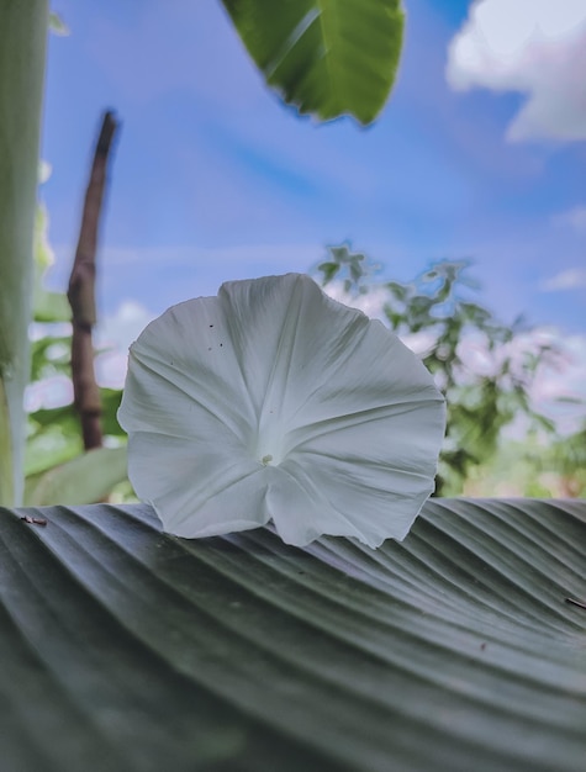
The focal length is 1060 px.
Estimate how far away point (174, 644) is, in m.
0.821
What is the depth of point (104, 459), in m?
1.291
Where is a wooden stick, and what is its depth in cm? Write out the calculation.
Pixel: (86, 295)
Opposite edges: (84, 445), (106, 112)
Apparent span = sqrt((106 - 84)**2 + (445 - 112)**2) = 334 px
Actual span ~ 45.0 cm
Distance from the camera = focal length * actual span / apparent span = 1060 * 45.0 / 334 = 142.8 cm
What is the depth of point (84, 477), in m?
1.304
